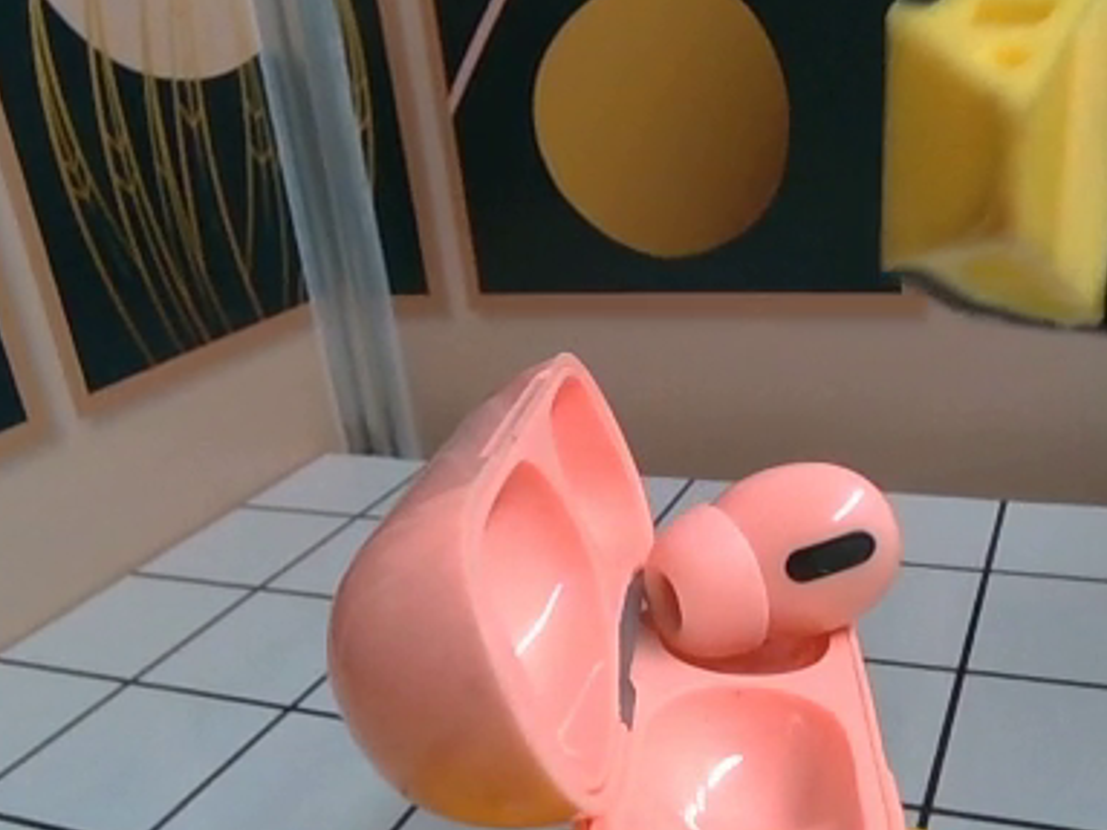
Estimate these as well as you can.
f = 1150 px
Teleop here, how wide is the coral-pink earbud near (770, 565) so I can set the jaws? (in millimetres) 14 mm
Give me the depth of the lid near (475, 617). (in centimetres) 7.0 cm
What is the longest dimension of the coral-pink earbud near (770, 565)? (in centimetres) 2.2 cm
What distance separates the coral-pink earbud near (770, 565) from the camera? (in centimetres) 9.5 cm
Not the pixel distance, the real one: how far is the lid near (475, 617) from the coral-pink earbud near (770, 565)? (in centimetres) 3.2 cm
